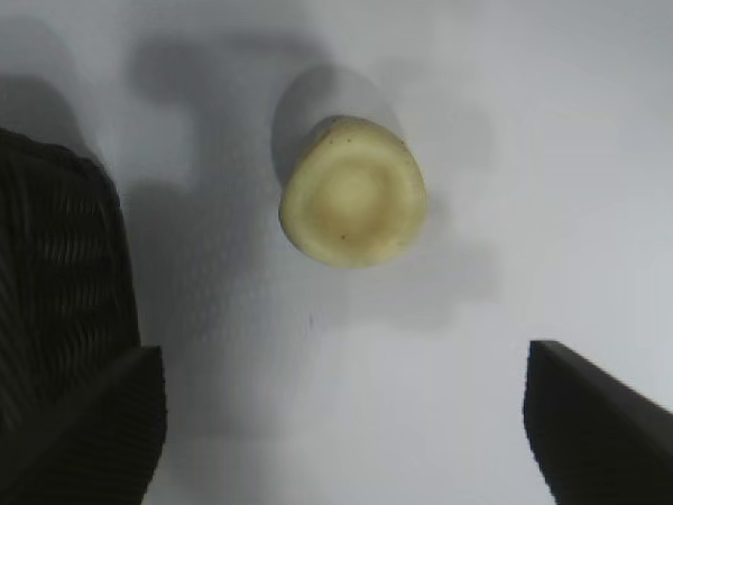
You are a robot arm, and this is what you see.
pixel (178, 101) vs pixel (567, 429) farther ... pixel (178, 101)
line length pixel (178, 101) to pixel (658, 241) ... 18.8 cm
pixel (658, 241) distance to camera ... 20.5 cm
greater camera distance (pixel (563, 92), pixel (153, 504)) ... pixel (153, 504)
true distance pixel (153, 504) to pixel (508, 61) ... 23.7 cm
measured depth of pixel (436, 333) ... 22.9 cm
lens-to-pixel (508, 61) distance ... 21.0 cm
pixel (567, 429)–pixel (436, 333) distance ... 12.4 cm
